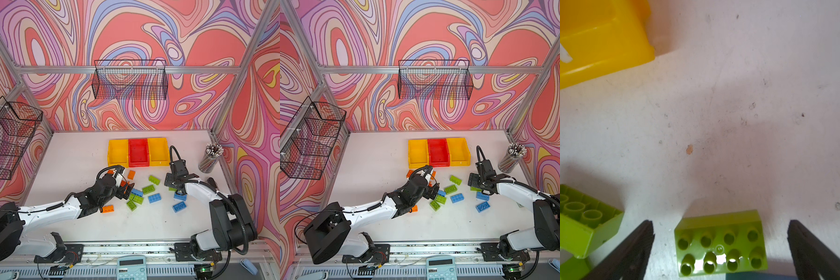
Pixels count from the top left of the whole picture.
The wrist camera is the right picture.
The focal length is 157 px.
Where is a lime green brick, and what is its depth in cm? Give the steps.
Location: (719, 244)
Opposite edges: (675, 250), (764, 239)
Span in the image = √((764 - 675)² + (250 - 239)²) = 90 px
Physical span ≈ 6.3 cm
Distance from the camera = focal length × physical span / span in the image = 157 × 6.3 / 90 = 11.0 cm
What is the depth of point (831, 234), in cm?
12.4
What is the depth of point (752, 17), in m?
0.136
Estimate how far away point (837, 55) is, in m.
0.129
